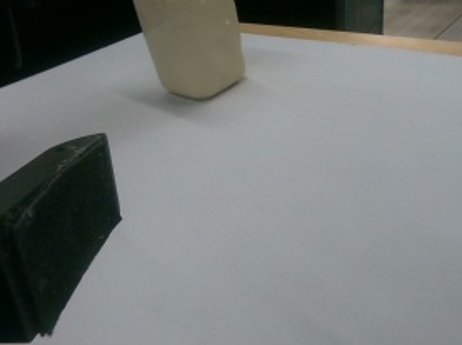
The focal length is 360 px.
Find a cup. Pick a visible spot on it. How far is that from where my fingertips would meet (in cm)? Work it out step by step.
Where the fingertips would meet: at (298, 175), depth ≈ 11.2 cm
Cup: at (185, 9), depth ≈ 33.3 cm
Forward = object depth - fingertip depth = 33.3 - 11.2 = 22.1 cm
Right of the fingertips ≈ -8.6 cm
Down from the fingertips ≈ -14.1 cm
Distance = √(forward² + right² + down²) = √(22.1² + (-8.6)² + (-14.1)²) = 27.6 cm
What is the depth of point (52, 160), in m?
0.074
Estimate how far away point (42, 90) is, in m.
0.489
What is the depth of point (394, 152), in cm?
27.4
